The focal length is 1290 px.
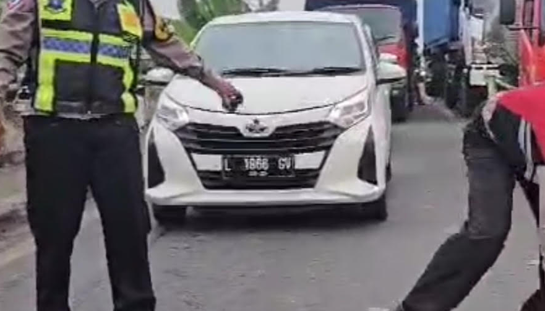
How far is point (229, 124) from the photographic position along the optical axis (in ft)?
29.0

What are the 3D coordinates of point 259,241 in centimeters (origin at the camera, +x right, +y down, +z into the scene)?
(-9, 58, 869)

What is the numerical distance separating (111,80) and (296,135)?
358 cm

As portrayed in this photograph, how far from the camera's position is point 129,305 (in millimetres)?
5483

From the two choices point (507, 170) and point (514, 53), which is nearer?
point (507, 170)

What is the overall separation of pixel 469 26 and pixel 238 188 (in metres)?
14.0

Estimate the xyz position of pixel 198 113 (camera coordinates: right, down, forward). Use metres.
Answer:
(-0.50, -0.28, 8.92)

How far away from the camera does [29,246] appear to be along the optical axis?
8807 millimetres

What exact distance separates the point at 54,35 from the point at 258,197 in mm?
3839

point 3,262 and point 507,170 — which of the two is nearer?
point 507,170

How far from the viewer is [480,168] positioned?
490 centimetres

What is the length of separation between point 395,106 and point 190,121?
13.0 m

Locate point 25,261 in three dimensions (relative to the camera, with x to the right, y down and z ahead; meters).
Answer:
(-1.53, 0.66, 8.20)

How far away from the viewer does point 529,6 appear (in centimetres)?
1331

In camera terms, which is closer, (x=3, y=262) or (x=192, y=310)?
(x=192, y=310)

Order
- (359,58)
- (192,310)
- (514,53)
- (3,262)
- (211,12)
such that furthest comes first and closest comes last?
(211,12)
(514,53)
(359,58)
(3,262)
(192,310)

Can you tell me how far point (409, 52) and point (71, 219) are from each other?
2088 centimetres

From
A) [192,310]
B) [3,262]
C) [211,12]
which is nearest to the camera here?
[192,310]

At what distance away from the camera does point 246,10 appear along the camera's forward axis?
110ft

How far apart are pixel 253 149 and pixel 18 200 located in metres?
2.38

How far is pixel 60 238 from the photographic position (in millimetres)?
5437

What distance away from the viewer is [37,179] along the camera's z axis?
17.6ft

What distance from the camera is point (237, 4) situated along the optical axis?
103ft
